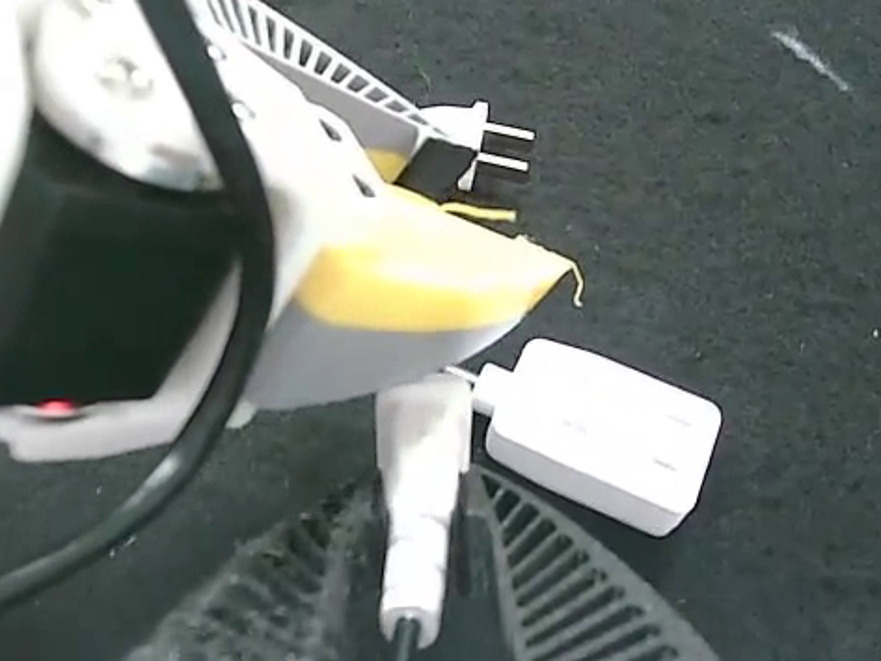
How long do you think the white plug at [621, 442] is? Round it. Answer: 6 cm
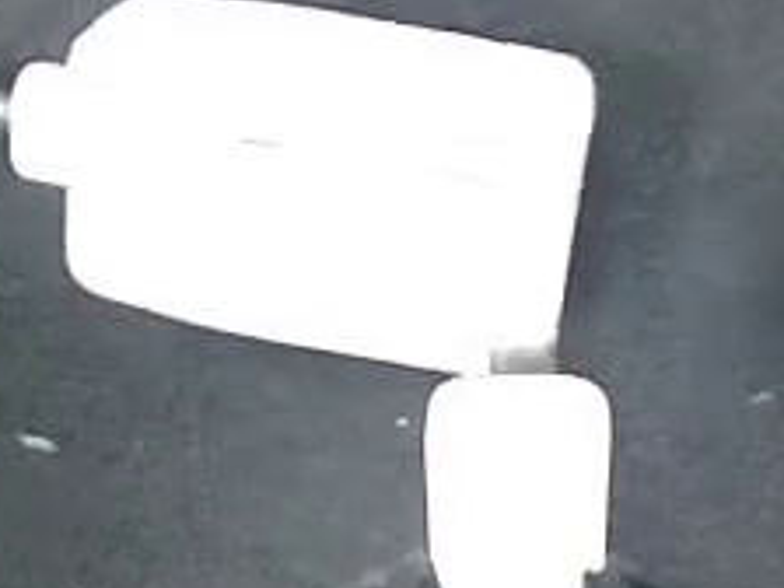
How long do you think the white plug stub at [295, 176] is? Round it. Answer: 6 cm
